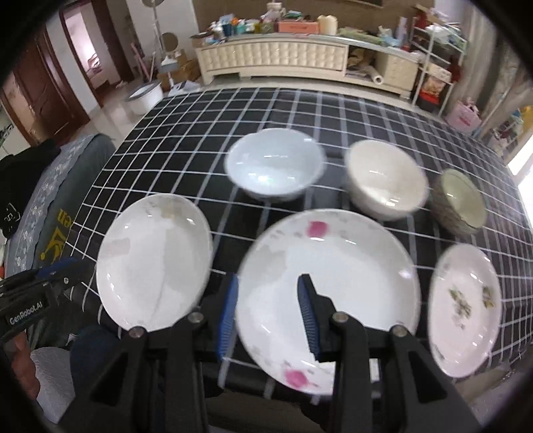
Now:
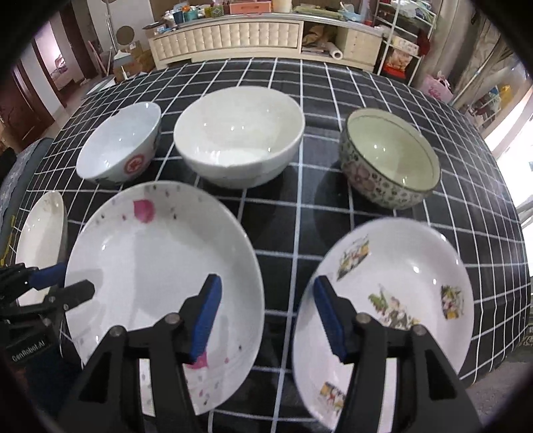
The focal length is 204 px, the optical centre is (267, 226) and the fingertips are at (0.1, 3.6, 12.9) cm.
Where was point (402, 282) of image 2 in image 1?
[464, 282]
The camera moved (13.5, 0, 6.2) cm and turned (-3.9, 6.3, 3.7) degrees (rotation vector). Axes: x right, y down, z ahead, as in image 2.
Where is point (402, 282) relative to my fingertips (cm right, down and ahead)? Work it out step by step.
Same point in image 1: (464, 282)
Lens distortion: too large to triangulate
Depth ≈ 13.7 cm
Right of the camera ≈ 11.2 cm
Down from the camera ≈ 4.6 cm
Offset = (right, down, depth) - fingertips = (11.2, 4.6, 13.7) - (0.1, 3.6, 12.9) = (11.1, 1.0, 0.8) cm
Is that point where the fingertips would close? no
